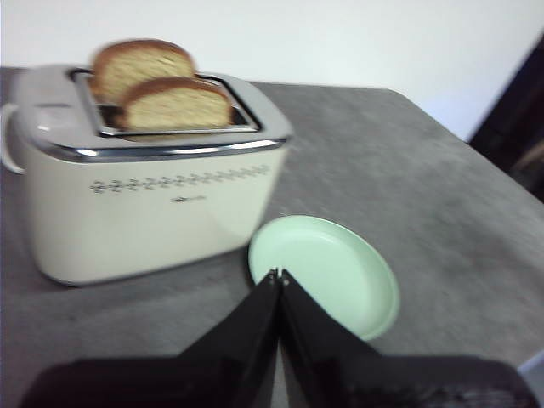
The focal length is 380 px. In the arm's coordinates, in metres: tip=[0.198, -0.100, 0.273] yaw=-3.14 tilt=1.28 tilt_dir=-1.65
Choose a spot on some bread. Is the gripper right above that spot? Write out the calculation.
Bread: pixel (125, 64)
Spot straight below the gripper: below the image
Gap right in the image: about -0.136 m
Gap up in the image: about 0.284 m
Image right, in the arm's axes = (cos(yaw), sin(yaw)) = (cos(-3.14), sin(-3.14)) = (-1.000, -0.002)
Image up, in the arm's axes = (-sin(yaw), cos(yaw)) = (0.002, -1.000)
Move = gap right * image right + gap up * image up = -0.136 * (-1.000, -0.002) + 0.284 * (0.002, -1.000) = (0.137, -0.284) m
Goal = tip + move = (0.198, -0.100) + (0.137, -0.284) = (0.335, -0.384) m
Length of the move = sqrt(0.137^2 + (-0.284)^2) = 0.315 m
Lined up (within 0.02 m)? 0.315 >= 0.02, so no
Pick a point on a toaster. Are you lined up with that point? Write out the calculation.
Toaster: pixel (123, 203)
Spot straight below the gripper: below the image
Gap right in the image: about -0.103 m
Gap up in the image: about 0.183 m
Image right, in the arm's axes = (cos(yaw), sin(yaw)) = (cos(-3.14), sin(-3.14)) = (-1.000, -0.002)
Image up, in the arm's axes = (-sin(yaw), cos(yaw)) = (0.002, -1.000)
Move = gap right * image right + gap up * image up = -0.103 * (-1.000, -0.002) + 0.183 * (0.002, -1.000) = (0.103, -0.183) m
Goal = tip + move = (0.198, -0.100) + (0.103, -0.183) = (0.301, -0.283) m
Length of the move = sqrt(0.103^2 + (-0.183)^2) = 0.210 m
Lined up (within 0.02 m)? 0.210 >= 0.02, so no
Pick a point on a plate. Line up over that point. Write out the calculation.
Plate: pixel (337, 267)
Spot straight below the gripper: below the image
Gap right in the image: about 0.157 m
Gap up in the image: about 0.279 m
Image right, in the arm's axes = (cos(yaw), sin(yaw)) = (cos(-3.14), sin(-3.14)) = (-1.000, -0.002)
Image up, in the arm's axes = (-sin(yaw), cos(yaw)) = (0.002, -1.000)
Move = gap right * image right + gap up * image up = 0.157 * (-1.000, -0.002) + 0.279 * (0.002, -1.000) = (-0.156, -0.279) m
Goal = tip + move = (0.198, -0.100) + (-0.156, -0.279) = (0.042, -0.379) m
Length of the move = sqrt((-0.156)^2 + (-0.279)^2) = 0.320 m
Lined up to begin with (within 0.02 m)? 0.320 >= 0.02, so no
